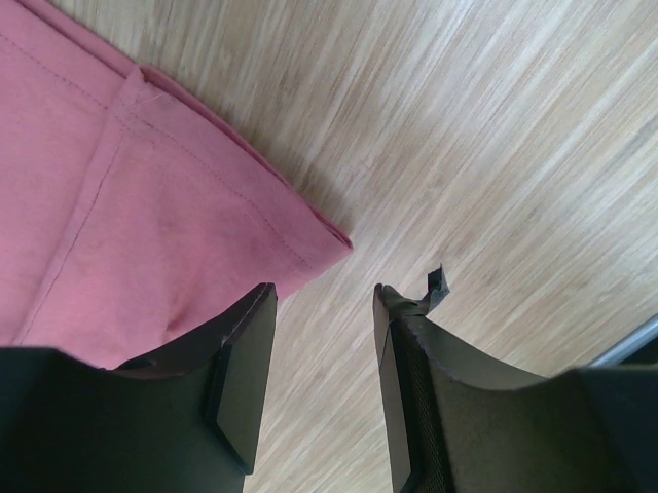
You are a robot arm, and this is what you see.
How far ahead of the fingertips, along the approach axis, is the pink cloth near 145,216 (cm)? 3.9 centimeters
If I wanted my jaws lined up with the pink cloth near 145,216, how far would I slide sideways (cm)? 7.8 centimeters to the left
